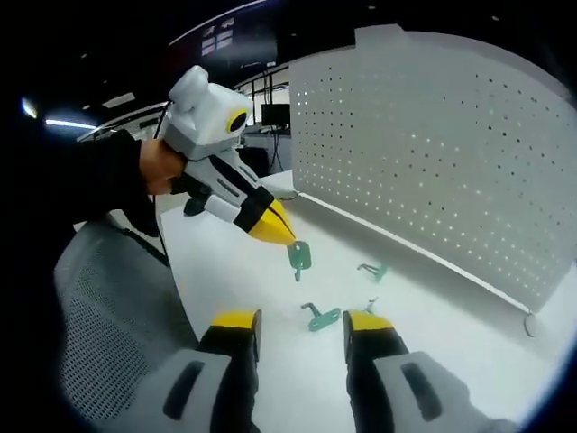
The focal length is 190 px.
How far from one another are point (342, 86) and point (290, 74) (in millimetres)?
172

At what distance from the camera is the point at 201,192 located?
0.157 meters

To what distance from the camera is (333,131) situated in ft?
1.222

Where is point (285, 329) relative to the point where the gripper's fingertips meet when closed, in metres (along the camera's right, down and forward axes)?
(-0.028, 0.078, 0.081)

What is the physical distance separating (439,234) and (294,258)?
26.2 cm

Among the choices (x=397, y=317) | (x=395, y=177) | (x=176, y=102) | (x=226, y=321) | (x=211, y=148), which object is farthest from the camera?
(x=395, y=177)

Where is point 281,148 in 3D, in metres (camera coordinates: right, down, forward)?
(-0.215, -0.933, 2.316)

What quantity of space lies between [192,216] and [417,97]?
57.0 centimetres

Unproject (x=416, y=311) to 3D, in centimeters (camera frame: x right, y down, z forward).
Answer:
(16.4, 12.7, 20.9)

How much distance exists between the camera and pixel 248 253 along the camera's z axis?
334 mm

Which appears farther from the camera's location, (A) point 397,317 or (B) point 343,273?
(B) point 343,273

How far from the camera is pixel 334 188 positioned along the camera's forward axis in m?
0.434

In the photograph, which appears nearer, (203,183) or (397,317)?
(203,183)

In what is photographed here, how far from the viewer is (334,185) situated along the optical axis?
0.432m

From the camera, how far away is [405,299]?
0.231 m

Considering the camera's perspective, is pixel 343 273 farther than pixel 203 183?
Yes

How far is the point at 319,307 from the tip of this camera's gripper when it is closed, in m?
0.124

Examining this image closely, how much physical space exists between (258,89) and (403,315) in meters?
5.813

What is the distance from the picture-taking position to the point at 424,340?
0.168 meters

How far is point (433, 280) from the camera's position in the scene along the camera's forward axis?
9.82 inches

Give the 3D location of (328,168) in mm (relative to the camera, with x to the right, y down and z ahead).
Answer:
(69, -122, 424)

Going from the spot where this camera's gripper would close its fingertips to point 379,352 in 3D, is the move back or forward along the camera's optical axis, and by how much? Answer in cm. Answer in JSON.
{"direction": "back", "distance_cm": 7.1}

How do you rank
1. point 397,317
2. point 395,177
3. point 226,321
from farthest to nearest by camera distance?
point 395,177, point 397,317, point 226,321

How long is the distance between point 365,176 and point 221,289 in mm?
331

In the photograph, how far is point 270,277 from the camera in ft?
0.937

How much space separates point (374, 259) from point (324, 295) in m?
0.117

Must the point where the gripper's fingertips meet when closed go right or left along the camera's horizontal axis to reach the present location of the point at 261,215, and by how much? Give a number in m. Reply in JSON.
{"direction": "left", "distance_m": 0.046}
